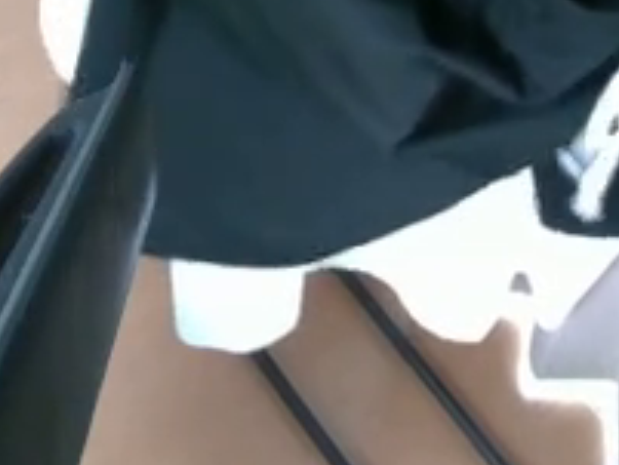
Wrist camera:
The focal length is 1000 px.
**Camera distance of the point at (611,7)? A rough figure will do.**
Its depth is about 0.5 m.

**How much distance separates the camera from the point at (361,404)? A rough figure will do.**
It's 1.3 m away.

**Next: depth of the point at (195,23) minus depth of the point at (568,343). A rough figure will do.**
I'd say -0.7 m.

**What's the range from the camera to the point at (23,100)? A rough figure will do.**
1.5 m, roughly.

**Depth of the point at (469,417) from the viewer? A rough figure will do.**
I'd estimate 1.3 m.

